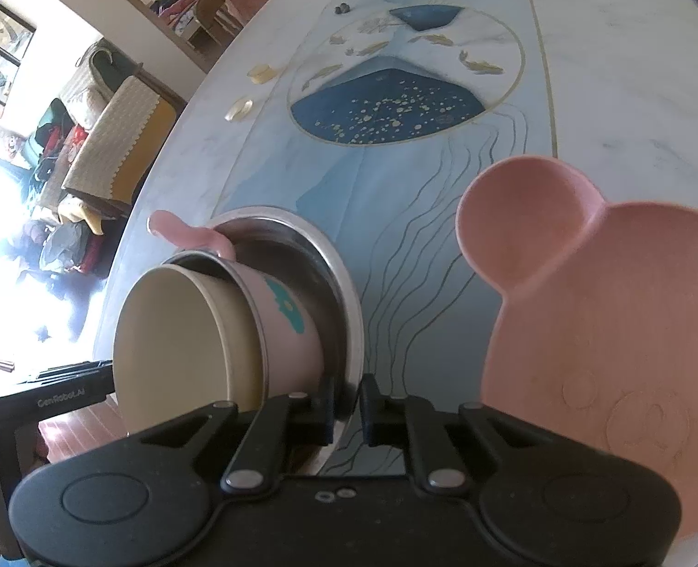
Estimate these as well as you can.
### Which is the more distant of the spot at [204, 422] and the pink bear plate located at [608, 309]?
the pink bear plate located at [608, 309]

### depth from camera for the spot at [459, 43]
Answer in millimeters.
264 mm

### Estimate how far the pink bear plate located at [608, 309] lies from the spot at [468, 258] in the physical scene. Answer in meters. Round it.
0.08 m

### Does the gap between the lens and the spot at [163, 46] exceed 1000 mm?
yes

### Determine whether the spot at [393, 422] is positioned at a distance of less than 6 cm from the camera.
no

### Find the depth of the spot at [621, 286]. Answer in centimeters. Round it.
13 cm

